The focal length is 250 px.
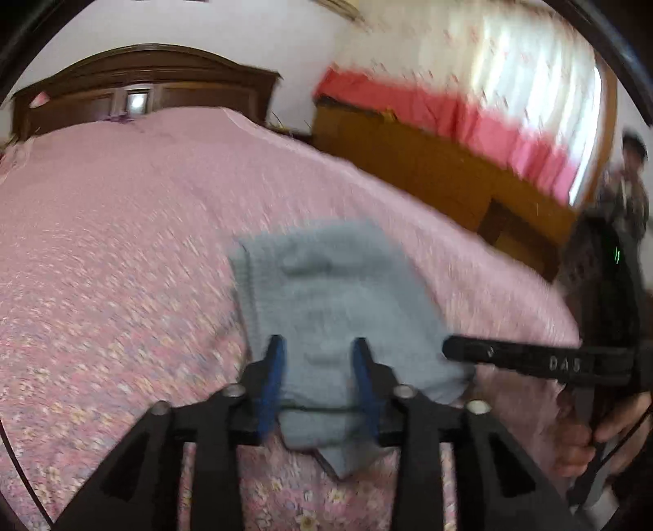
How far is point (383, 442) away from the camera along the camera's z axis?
0.066m

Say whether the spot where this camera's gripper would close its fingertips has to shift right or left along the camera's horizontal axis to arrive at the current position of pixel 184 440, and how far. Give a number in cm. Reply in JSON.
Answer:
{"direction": "left", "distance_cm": 4.2}

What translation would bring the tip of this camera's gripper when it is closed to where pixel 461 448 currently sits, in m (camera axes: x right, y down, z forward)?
(0.046, 0.018, -0.076)

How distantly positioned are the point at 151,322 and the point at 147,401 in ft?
0.206

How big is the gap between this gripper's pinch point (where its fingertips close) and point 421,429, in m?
0.078

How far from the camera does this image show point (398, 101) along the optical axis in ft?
5.158

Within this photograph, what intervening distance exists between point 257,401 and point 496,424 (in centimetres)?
8.0

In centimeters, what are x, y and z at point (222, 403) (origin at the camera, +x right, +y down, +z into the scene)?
(-3.1, 4.2, 7.1)

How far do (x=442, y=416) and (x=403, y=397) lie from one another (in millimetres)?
16

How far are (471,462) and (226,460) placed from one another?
0.223 ft

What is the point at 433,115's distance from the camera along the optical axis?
1453 mm

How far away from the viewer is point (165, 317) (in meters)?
0.165

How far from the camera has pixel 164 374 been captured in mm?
133

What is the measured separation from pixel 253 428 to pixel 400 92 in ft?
7.352

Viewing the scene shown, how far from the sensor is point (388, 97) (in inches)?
63.32

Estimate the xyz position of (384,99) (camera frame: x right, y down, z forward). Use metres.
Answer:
(0.570, -1.473, 1.634)

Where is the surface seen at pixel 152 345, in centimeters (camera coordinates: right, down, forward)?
(-11.5, 4.8, 14.5)

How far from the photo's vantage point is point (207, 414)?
0.216 ft

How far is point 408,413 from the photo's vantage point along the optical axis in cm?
6.7

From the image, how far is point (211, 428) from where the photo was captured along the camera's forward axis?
0.060 m

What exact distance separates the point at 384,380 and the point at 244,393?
53 millimetres
